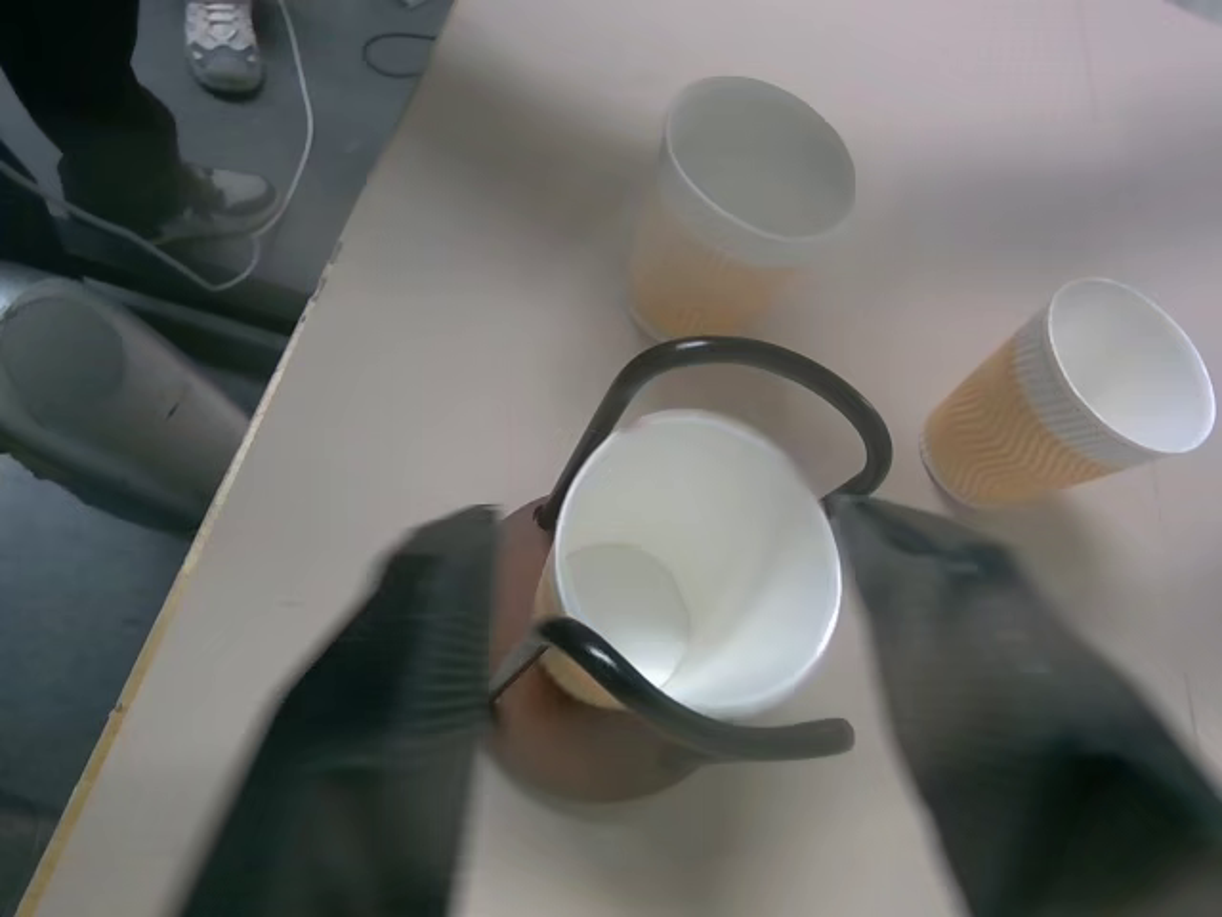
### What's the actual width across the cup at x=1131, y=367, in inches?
2.6 inches or so.

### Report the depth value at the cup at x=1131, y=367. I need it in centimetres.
The cup at x=1131, y=367 sits about 28.6 centimetres away.

